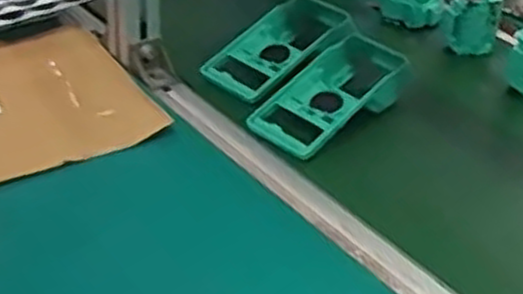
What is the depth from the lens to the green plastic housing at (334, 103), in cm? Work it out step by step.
Edge pixels: (271, 145), (391, 50)
True span across the view ≈ 15.9 cm
Apparent span = √((391 − 271)² + (145 − 50)²) = 153 px
Focal length ≈ 800 px
Distance from the camera = focal length × true span / apparent span = 800 × 15.9 / 153 = 83.1 cm
